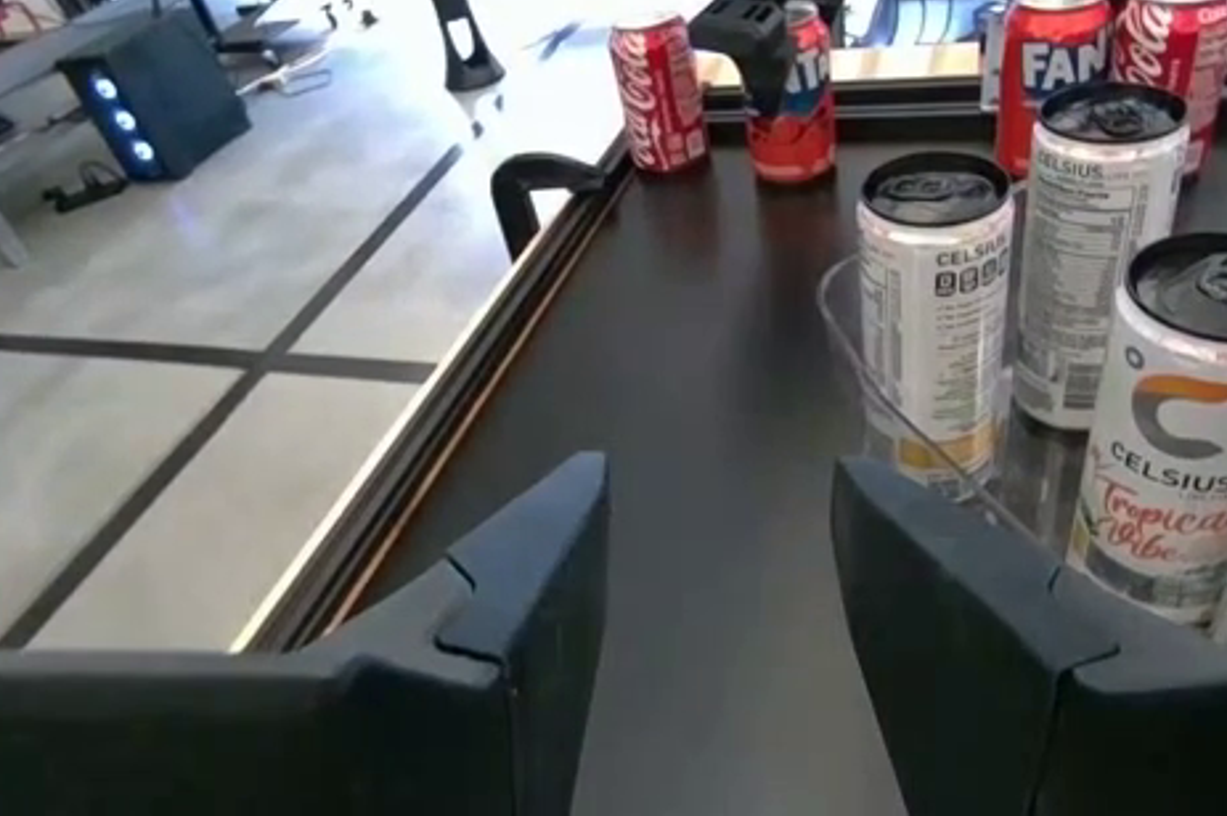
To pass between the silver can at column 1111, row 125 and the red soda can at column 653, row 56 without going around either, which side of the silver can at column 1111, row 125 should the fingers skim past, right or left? Left.
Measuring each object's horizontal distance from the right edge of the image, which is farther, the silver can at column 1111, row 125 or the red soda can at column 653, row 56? The red soda can.
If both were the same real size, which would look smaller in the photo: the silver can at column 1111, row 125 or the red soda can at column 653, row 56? The red soda can.
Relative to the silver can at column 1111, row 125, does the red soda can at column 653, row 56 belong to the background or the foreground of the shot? The background.
